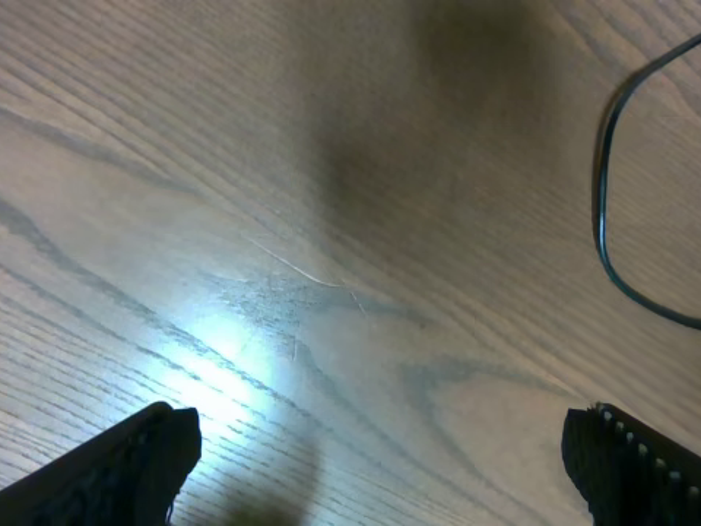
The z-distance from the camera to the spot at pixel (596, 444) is 3.5in.
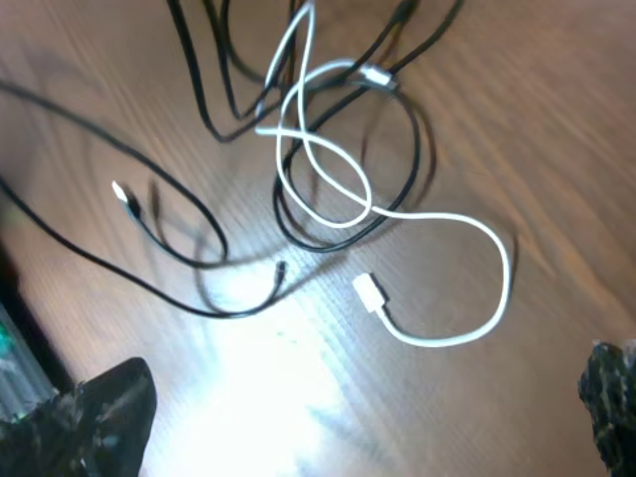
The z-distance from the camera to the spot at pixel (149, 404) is 3.9in.
